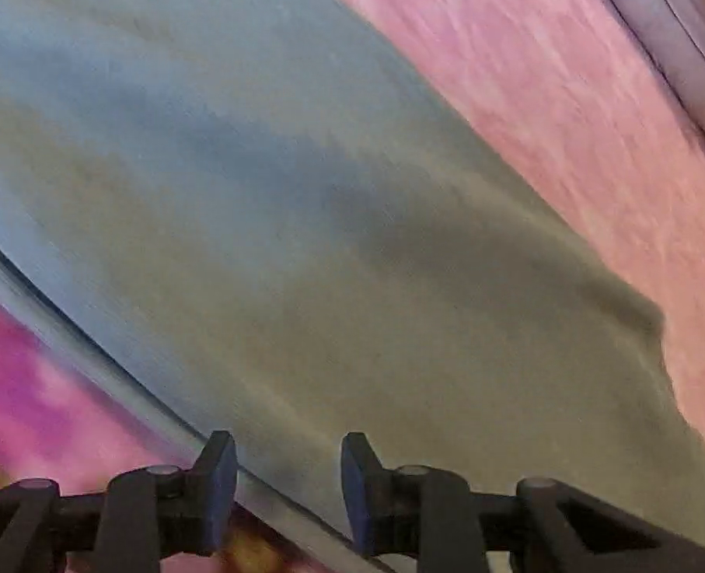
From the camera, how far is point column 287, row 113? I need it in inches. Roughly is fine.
9 inches
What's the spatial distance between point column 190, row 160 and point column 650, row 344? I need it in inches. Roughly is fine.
13 inches
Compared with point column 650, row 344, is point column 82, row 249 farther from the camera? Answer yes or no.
no
